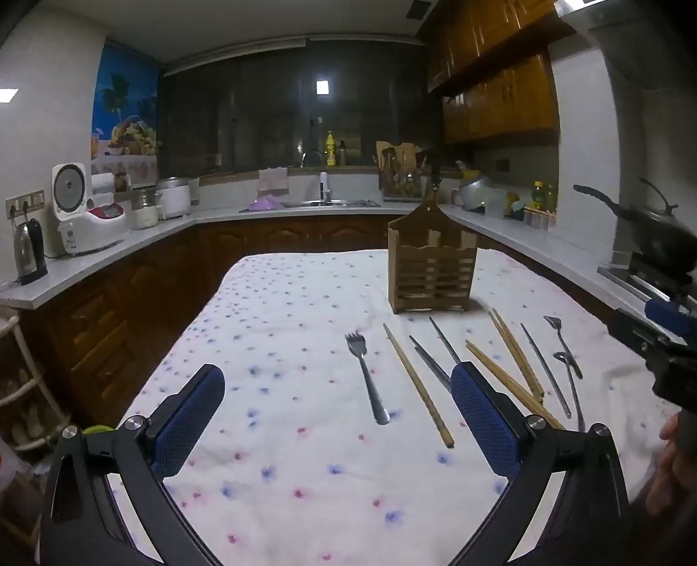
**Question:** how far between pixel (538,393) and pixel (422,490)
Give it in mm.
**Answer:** Around 191 millimetres.

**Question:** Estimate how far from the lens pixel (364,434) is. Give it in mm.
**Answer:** The depth is 229 millimetres.

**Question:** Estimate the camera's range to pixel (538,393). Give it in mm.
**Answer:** Roughly 252 millimetres from the viewpoint.

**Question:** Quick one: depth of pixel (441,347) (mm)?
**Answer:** 361 millimetres, roughly.

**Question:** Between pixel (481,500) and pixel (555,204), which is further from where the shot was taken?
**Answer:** Pixel (555,204) is the more distant one.

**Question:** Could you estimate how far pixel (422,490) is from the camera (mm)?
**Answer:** Around 168 millimetres.

